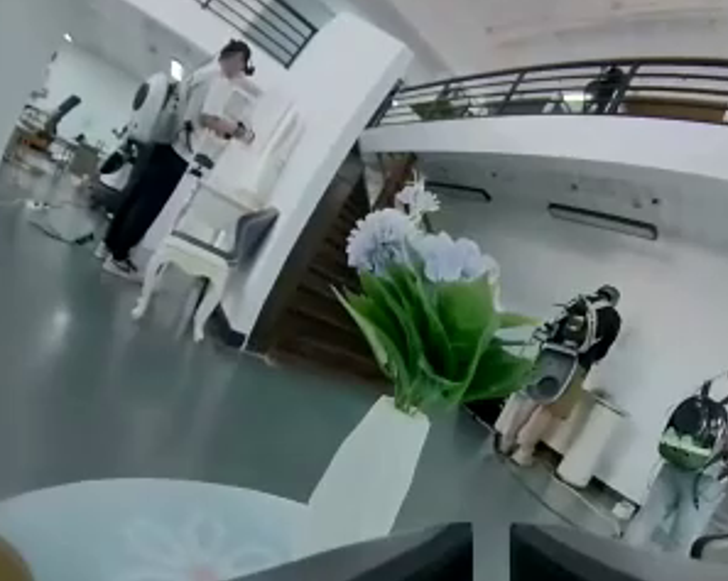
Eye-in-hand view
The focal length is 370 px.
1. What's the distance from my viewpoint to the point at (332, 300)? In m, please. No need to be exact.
About 3.1 meters.
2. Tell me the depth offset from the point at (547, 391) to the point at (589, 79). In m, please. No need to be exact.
About 0.7 meters.
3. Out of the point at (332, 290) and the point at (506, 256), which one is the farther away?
The point at (506, 256).
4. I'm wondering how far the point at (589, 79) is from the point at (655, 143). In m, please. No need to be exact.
About 1.6 meters.
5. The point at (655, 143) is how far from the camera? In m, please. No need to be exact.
About 2.0 meters.
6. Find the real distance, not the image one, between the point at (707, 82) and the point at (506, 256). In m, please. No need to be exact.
About 2.7 meters.
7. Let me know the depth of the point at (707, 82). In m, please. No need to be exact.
About 2.0 meters.
